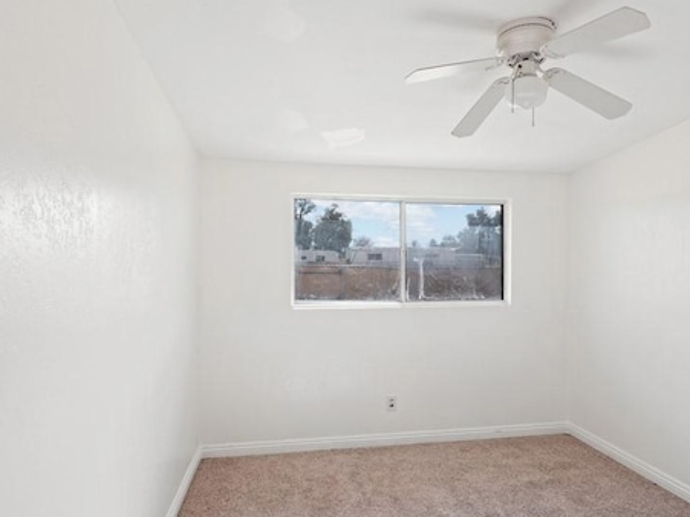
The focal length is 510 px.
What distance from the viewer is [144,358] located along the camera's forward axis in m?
2.25

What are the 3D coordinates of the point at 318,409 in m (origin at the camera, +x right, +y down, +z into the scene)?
(-0.18, 1.14, 3.90)

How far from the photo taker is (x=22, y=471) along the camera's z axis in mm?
1200

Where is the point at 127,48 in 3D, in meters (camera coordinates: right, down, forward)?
(-0.77, -0.76, 1.96)

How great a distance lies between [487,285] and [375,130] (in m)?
1.81

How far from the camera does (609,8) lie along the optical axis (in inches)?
64.3

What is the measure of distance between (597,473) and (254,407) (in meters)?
2.42

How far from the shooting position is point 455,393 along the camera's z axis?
401 cm

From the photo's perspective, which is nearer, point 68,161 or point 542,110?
point 68,161

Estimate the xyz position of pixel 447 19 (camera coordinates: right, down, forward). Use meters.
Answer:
(0.36, -0.82, 1.75)

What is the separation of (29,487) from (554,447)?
3516 mm

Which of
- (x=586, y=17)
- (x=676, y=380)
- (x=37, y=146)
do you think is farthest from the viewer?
(x=676, y=380)

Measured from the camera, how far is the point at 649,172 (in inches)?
122

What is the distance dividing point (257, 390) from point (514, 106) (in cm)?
278

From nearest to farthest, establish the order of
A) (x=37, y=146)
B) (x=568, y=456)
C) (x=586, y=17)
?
(x=37, y=146)
(x=586, y=17)
(x=568, y=456)

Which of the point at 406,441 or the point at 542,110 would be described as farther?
the point at 406,441

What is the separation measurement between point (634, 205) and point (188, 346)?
3068mm

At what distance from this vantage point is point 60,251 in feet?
4.57

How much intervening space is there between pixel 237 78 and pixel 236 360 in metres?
2.18

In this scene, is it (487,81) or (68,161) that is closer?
(68,161)

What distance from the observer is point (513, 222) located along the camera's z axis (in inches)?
160

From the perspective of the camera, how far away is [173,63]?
7.28ft

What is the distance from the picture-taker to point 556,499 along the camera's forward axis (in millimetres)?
2882
